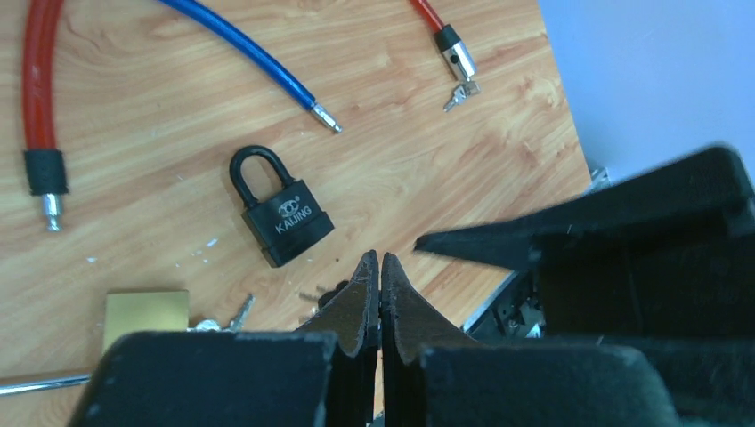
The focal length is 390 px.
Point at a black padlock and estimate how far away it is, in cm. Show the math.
Location: (289, 224)
Endpoints: (239, 150), (305, 249)
Apparent span = √((305 - 239)² + (249 - 150)²) = 119 px
Real span ≈ 8.6 cm
Depth = focal length · real span / apparent span = 390 · 8.6 / 119 = 28.2 cm
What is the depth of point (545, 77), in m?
0.583
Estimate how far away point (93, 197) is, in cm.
23.4
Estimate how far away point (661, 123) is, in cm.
59.6
